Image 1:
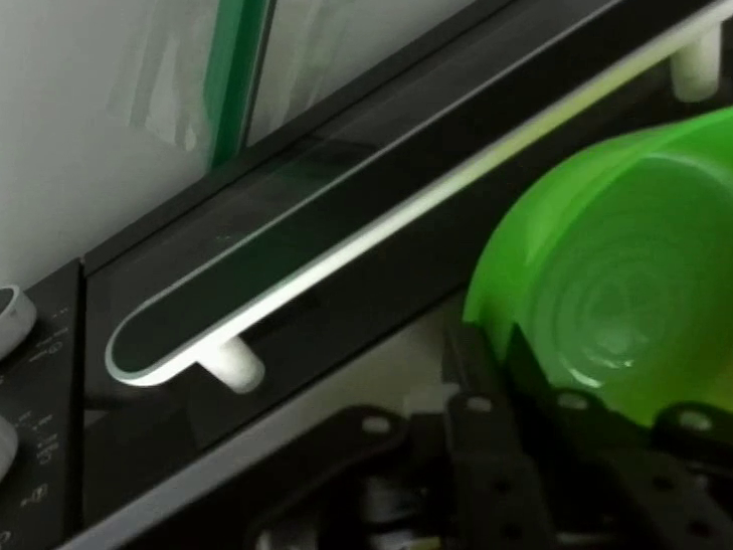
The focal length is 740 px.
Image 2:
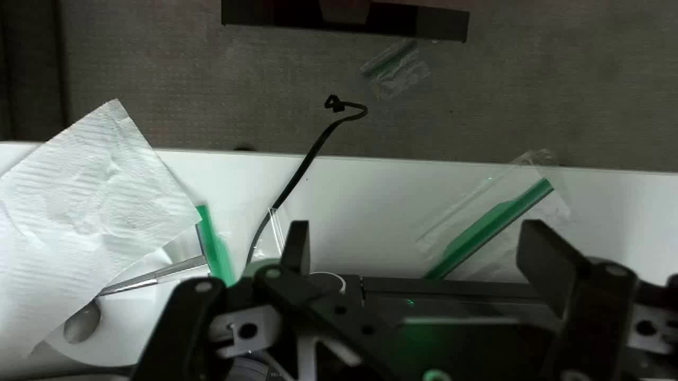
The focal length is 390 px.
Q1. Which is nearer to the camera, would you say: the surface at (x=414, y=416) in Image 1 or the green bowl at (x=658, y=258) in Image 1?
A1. The surface at (x=414, y=416) in Image 1

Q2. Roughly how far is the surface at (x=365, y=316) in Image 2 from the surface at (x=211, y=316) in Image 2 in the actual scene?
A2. About 4 centimetres

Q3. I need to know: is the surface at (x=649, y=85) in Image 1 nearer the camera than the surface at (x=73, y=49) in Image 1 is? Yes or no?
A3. Yes

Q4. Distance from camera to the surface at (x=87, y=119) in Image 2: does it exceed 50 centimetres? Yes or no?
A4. No

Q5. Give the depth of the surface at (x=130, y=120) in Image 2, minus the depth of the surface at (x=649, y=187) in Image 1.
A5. 19 centimetres

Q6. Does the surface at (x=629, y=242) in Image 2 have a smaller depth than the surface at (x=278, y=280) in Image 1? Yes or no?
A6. No

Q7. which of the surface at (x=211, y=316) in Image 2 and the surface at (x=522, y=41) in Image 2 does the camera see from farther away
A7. The surface at (x=522, y=41) in Image 2

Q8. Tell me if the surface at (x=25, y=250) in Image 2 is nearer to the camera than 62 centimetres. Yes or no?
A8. Yes

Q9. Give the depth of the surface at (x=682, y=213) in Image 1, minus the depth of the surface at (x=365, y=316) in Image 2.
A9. 12 centimetres

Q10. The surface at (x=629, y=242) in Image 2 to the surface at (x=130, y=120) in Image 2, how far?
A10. About 53 centimetres

